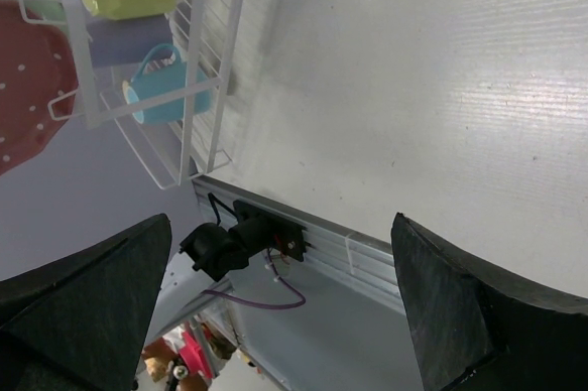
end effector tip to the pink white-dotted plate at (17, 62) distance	36 centimetres
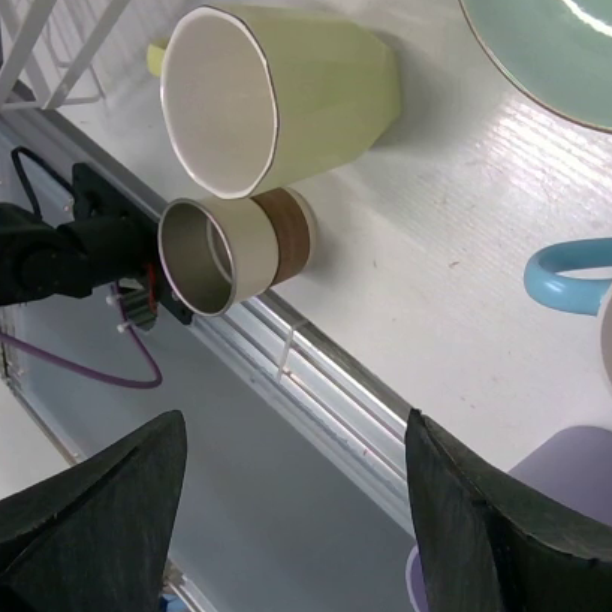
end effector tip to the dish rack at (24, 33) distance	36 centimetres
